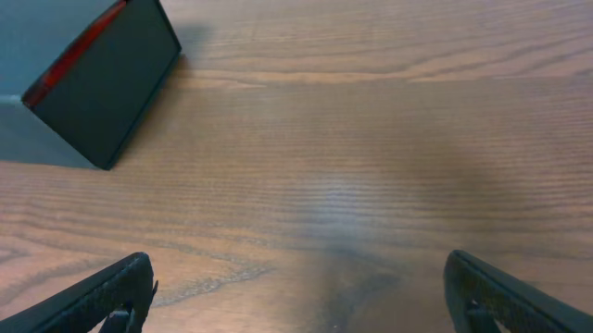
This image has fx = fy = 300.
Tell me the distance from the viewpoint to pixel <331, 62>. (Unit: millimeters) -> 315 millimeters
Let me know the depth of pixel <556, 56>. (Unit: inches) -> 11.0 inches
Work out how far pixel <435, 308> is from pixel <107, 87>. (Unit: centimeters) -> 29.9 centimeters
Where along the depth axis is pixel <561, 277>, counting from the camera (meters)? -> 0.177 meters
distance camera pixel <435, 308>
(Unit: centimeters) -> 17.5 centimeters
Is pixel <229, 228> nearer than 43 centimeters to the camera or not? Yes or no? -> yes
